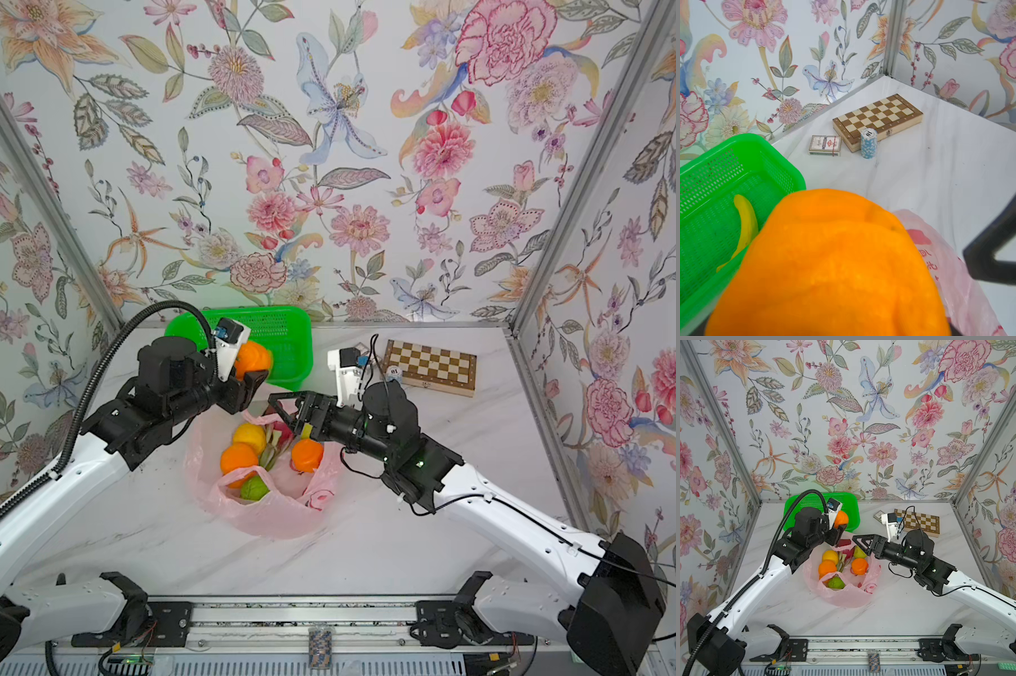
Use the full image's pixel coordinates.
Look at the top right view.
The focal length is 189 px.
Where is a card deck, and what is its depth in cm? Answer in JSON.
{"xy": [824, 146], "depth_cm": 52.8}
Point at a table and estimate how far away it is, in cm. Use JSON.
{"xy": [952, 174], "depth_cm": 45.6}
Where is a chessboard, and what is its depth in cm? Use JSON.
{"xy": [877, 117], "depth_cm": 55.8}
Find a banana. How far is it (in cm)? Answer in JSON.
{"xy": [747, 224], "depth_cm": 38.6}
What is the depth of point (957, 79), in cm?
63.2
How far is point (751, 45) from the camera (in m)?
0.455
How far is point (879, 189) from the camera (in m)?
0.451
